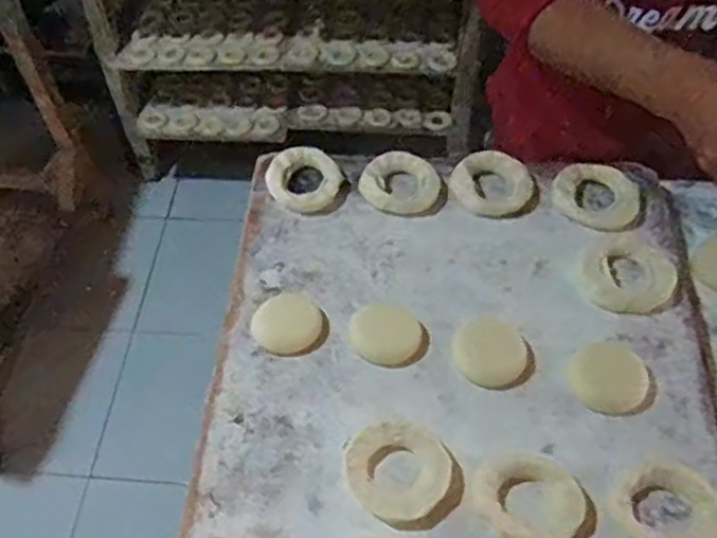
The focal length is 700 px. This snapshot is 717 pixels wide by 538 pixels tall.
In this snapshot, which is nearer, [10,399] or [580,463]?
[580,463]

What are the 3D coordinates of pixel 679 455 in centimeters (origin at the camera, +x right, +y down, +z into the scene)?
(25.5, 15.0, 57.0)

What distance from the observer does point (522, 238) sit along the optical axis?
70.8 centimetres

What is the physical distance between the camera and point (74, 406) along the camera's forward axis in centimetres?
167.1

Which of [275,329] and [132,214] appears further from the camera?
[132,214]

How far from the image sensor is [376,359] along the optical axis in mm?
620

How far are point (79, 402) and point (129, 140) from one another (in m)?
0.783

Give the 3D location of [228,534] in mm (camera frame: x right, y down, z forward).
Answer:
(-100, 204, 520)

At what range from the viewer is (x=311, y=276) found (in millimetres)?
683

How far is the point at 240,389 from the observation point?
1.976 feet

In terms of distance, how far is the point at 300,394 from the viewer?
1.969 feet

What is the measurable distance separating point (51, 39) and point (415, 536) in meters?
1.897

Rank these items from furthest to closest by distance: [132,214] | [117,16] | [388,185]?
[132,214]
[117,16]
[388,185]

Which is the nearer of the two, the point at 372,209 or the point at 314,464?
the point at 314,464

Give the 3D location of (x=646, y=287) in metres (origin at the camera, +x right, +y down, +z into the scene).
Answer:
(0.267, 0.019, 0.676)

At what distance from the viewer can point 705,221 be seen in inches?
30.06

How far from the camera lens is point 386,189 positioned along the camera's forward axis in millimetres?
748

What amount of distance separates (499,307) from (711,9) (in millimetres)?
401

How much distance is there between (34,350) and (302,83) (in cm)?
100.8

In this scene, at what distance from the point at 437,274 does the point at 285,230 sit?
0.161 metres

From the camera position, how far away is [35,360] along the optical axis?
1689 millimetres

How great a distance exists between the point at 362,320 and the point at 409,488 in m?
0.164

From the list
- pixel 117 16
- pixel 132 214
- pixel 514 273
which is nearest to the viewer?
pixel 514 273
